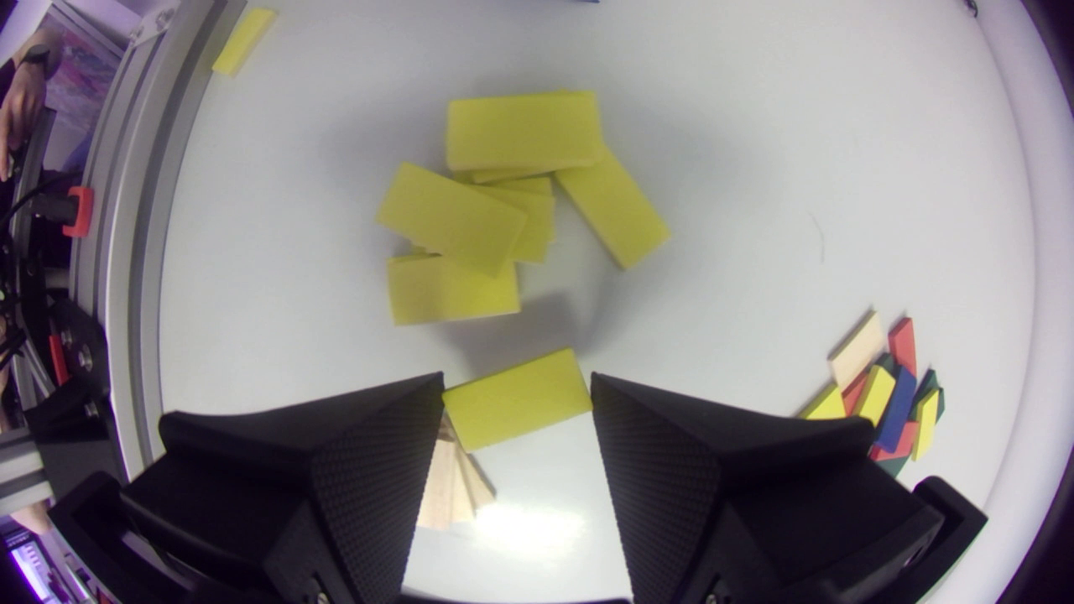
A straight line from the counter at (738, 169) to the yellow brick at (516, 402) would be 0.123 m long.
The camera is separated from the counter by 0.129 m.
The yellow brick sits 0.130 m from the camera.
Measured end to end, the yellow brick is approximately 0.049 m.
